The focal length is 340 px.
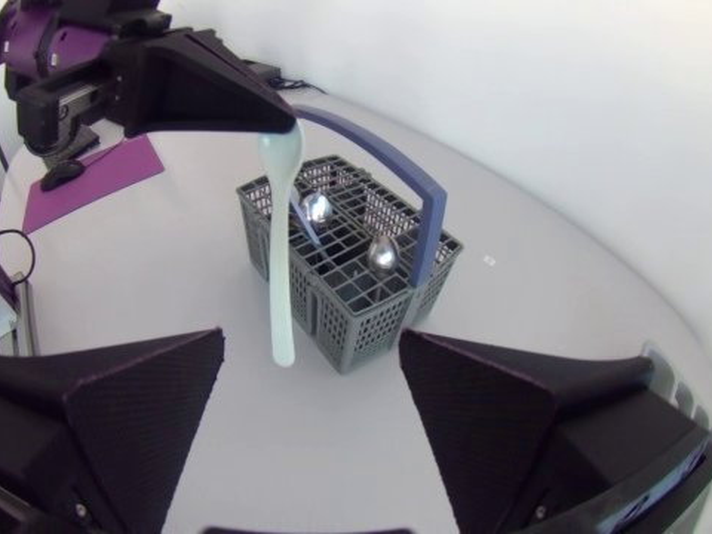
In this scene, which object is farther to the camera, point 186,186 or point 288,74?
point 288,74

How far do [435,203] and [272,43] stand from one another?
44.22 inches

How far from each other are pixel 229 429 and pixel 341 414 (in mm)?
115

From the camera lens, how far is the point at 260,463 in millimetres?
274

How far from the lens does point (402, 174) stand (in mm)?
245

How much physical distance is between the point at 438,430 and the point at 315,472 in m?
0.251

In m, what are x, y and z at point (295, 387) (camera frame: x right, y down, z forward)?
(-0.060, 0.127, 0.334)

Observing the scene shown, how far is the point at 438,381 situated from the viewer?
85 mm

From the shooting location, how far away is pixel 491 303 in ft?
1.440

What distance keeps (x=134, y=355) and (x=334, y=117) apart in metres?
0.280

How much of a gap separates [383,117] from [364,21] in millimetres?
275

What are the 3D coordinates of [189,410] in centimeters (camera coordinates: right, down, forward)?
(-4.3, 3.9, 7.7)

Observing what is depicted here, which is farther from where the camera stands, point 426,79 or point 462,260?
point 426,79

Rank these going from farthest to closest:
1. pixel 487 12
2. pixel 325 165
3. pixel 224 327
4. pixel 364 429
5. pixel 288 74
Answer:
pixel 288 74 > pixel 487 12 > pixel 325 165 > pixel 224 327 > pixel 364 429

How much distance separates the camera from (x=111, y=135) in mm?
701

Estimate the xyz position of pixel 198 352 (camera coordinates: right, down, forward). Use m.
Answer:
(-0.042, 0.023, 0.081)

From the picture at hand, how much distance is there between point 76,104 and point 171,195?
1.665 feet

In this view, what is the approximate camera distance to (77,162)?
21.73 inches

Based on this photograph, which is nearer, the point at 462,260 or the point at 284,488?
the point at 284,488

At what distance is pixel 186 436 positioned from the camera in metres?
0.076

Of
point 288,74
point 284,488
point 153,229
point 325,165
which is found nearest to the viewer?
point 284,488

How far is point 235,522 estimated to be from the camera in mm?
228

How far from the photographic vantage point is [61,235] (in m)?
0.437
